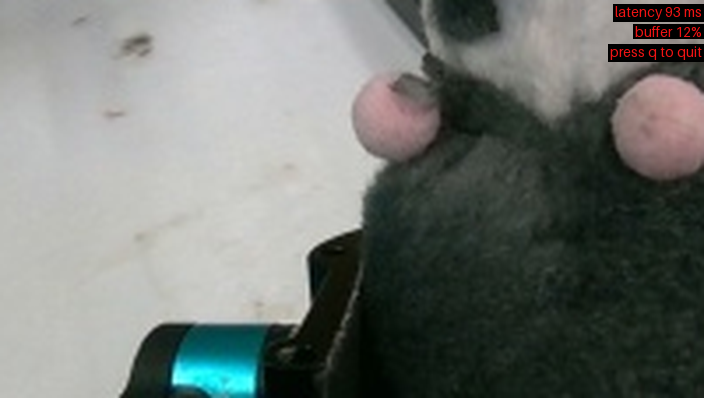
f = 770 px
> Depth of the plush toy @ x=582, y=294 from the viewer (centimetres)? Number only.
6.0
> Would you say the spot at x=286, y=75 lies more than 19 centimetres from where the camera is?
Yes.
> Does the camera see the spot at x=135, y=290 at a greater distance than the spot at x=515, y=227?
Yes.
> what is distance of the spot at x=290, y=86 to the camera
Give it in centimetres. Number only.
39.6
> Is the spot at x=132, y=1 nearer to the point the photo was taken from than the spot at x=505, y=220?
No.
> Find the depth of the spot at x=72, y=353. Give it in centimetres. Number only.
31.6
